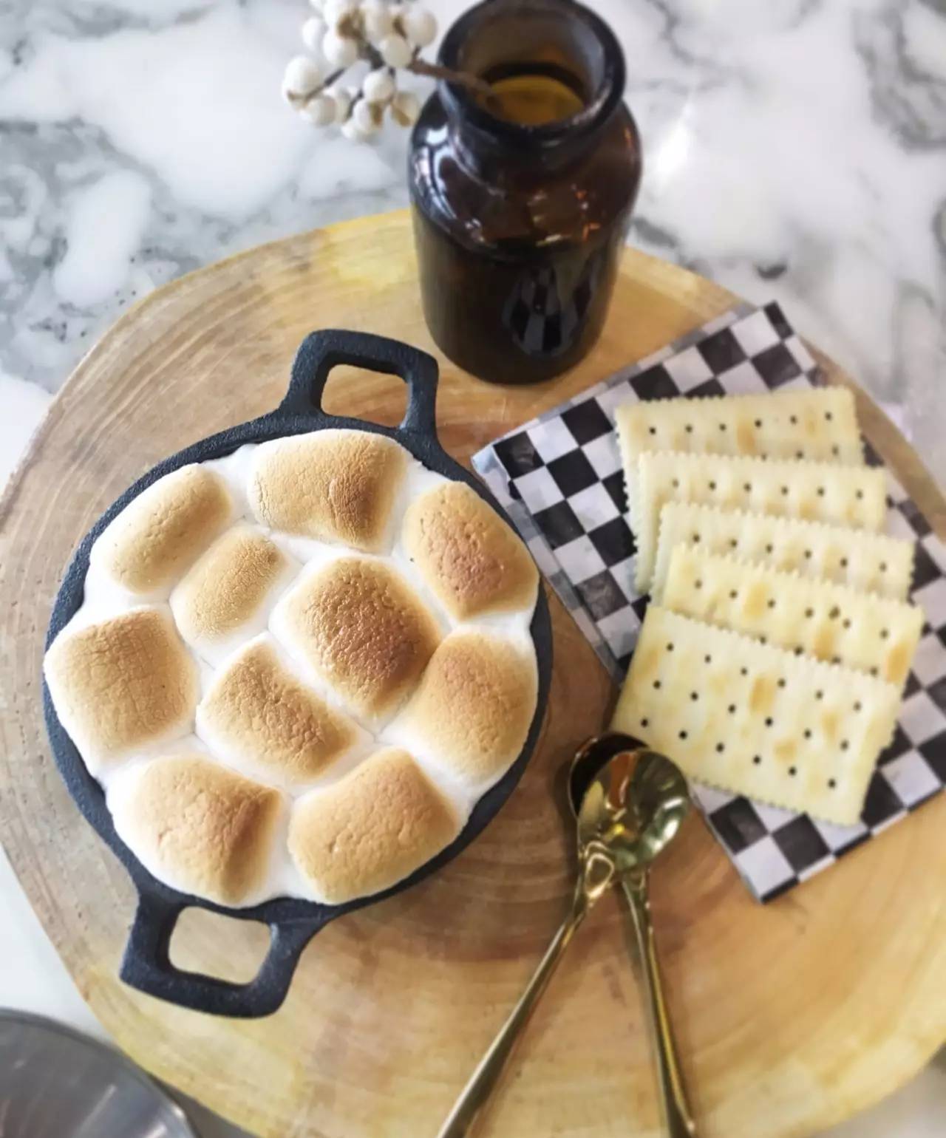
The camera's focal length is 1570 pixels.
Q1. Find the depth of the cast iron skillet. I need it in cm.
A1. Close to 36.4 centimetres.

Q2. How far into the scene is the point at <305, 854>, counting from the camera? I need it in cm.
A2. Estimated at 35.5 centimetres.

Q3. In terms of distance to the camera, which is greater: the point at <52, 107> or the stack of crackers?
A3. The point at <52, 107> is farther.

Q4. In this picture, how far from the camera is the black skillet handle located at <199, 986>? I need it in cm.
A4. The depth is 35.8 centimetres.

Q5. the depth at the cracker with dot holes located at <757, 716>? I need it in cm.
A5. 39.9 centimetres.

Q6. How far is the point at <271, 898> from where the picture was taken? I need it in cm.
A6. Its depth is about 36.2 centimetres.

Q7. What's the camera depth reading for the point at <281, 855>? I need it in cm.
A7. It's 36.0 centimetres away.

